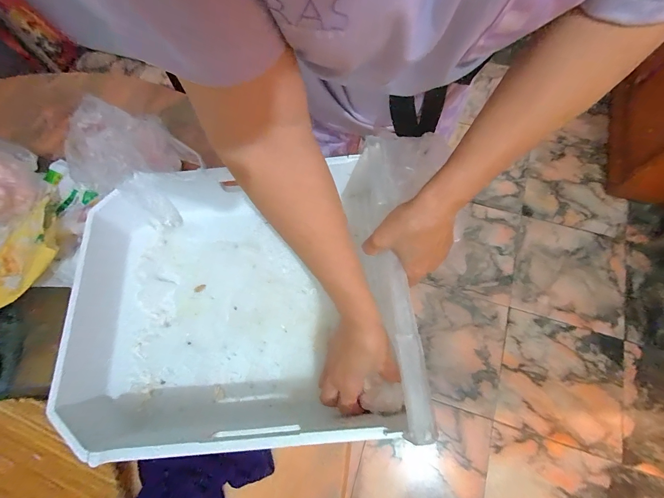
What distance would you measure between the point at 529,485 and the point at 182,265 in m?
1.235

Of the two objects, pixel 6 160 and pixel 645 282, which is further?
pixel 645 282

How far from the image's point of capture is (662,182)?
47.31 inches

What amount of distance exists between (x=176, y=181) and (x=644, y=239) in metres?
1.593

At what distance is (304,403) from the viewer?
1.367ft

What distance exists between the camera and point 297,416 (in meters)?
0.412

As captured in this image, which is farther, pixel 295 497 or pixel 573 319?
pixel 573 319

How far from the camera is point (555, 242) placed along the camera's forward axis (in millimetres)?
1239

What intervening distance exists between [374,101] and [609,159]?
1.443 meters

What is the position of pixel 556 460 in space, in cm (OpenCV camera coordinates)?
(72.2, 68.0, 97.8)

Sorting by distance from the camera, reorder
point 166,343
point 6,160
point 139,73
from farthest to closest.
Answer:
1. point 139,73
2. point 6,160
3. point 166,343

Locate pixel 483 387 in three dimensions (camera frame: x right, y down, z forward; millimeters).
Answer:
(534, 488, 1073)

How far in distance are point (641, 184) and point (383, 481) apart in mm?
1506

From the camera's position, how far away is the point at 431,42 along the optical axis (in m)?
0.213

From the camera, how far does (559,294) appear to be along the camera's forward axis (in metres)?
1.178

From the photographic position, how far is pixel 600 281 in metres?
1.164

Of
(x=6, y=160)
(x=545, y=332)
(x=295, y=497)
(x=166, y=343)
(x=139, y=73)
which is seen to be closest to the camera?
(x=295, y=497)

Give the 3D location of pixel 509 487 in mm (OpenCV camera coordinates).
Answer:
(566, 763, 975)

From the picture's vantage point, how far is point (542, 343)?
109.8 centimetres

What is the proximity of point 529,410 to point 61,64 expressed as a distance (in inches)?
102.32

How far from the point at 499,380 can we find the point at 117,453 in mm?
1134

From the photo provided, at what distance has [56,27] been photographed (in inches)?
62.69

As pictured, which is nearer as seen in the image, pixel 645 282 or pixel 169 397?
pixel 169 397
